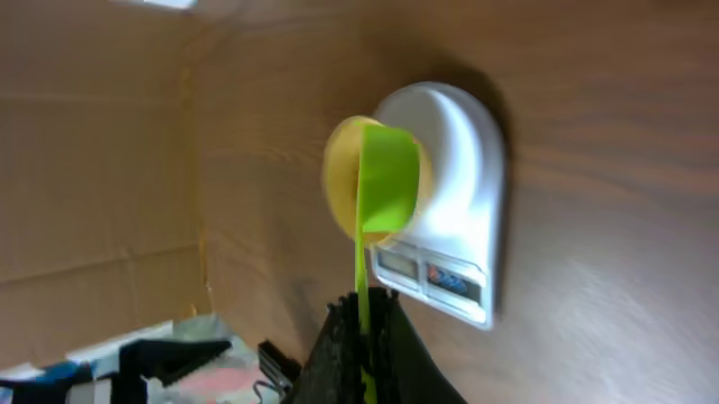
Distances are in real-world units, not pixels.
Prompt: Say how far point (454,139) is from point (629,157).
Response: Around 121 mm.

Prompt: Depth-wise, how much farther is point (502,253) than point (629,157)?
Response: Around 82 mm.

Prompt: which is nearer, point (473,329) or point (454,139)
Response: Point (454,139).

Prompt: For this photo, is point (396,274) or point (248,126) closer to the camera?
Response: Point (396,274).

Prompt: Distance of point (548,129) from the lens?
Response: Around 283 mm.

